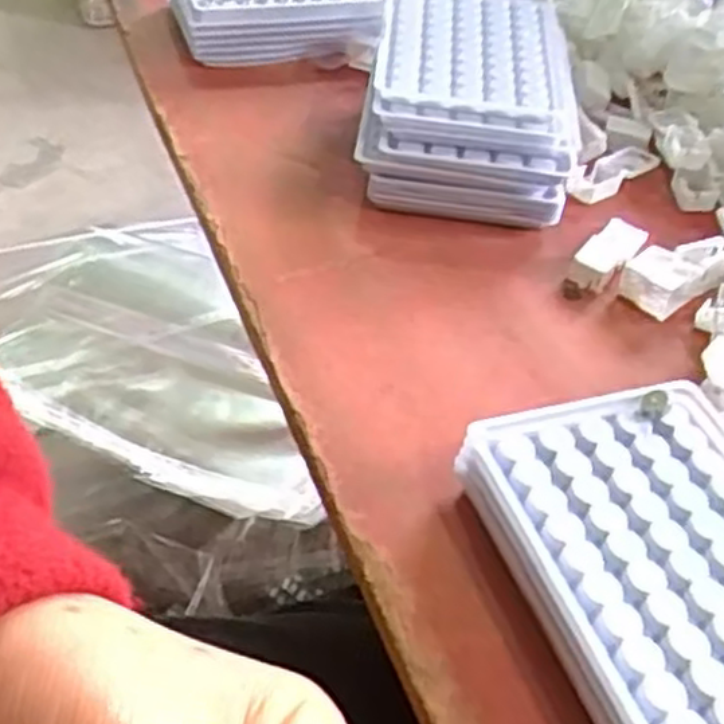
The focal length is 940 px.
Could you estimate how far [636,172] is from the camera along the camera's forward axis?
503 mm

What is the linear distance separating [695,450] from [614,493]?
0.04 meters

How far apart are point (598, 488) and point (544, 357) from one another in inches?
3.86

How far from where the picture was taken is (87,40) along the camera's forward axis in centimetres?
159.3

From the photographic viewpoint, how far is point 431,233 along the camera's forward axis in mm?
459

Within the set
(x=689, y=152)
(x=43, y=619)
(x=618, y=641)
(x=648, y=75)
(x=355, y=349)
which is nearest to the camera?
(x=43, y=619)

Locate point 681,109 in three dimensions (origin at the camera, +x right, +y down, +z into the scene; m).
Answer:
(0.179, -0.142, 0.540)

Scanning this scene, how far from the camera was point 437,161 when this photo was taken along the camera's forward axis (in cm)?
45.0

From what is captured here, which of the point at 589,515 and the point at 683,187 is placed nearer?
the point at 589,515

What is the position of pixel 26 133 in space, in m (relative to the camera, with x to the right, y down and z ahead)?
(-0.507, -0.345, 1.394)

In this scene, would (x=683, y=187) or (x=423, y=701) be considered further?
(x=683, y=187)

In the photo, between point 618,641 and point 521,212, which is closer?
point 618,641

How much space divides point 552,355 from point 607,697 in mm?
169

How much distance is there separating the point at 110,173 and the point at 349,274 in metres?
1.01

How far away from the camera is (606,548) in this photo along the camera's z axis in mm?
304

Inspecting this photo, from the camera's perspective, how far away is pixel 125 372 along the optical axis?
2.797 ft

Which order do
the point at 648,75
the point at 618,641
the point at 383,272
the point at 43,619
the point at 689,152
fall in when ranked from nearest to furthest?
the point at 43,619
the point at 618,641
the point at 383,272
the point at 689,152
the point at 648,75

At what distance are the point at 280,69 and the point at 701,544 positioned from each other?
1.229 feet

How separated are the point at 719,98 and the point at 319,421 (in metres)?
0.32

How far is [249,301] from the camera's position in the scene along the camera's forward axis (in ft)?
1.35

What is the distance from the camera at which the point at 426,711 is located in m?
0.29

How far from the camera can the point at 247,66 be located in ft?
1.83

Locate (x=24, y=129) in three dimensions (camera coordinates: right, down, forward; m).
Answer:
(-0.511, -0.352, 1.398)
